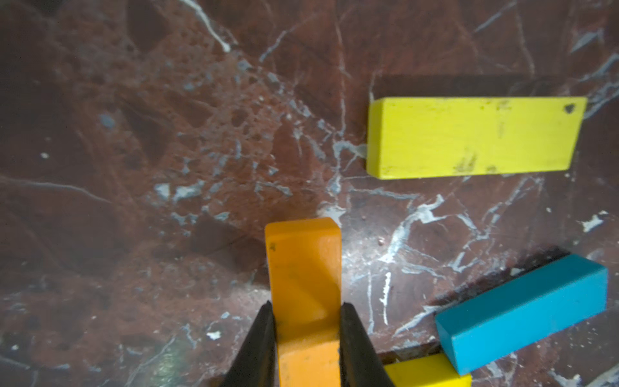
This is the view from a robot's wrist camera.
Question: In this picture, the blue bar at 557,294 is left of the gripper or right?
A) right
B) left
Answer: A

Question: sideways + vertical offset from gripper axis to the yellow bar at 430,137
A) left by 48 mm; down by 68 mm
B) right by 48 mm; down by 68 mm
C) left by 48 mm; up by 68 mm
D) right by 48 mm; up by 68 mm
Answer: D

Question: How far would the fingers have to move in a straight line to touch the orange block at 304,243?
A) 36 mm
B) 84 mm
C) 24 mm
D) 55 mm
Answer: A

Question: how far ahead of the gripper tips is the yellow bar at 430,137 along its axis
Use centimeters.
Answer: 2.2 cm

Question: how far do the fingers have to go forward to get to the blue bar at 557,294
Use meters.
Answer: 0.016 m

